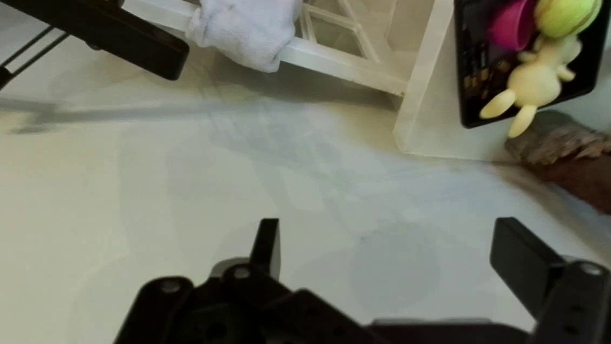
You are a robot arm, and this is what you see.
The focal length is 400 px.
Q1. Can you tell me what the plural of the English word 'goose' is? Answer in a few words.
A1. Geese

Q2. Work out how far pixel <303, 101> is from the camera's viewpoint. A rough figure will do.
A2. About 70 cm

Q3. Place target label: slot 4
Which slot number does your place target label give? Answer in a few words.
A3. Slot 4

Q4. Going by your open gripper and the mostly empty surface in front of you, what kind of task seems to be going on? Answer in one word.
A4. Manipulation

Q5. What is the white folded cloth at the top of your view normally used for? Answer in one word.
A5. Wiping

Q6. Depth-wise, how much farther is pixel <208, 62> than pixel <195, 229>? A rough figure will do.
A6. About 31 cm

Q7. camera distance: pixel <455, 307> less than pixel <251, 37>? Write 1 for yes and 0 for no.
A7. 1

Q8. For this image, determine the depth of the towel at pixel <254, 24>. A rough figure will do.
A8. About 58 cm

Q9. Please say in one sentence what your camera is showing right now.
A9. A black two-fingered gripper is open over a pale, mostly empty surface, with a white rack holding a light cloth and a dark tray of small colourful items near the top.

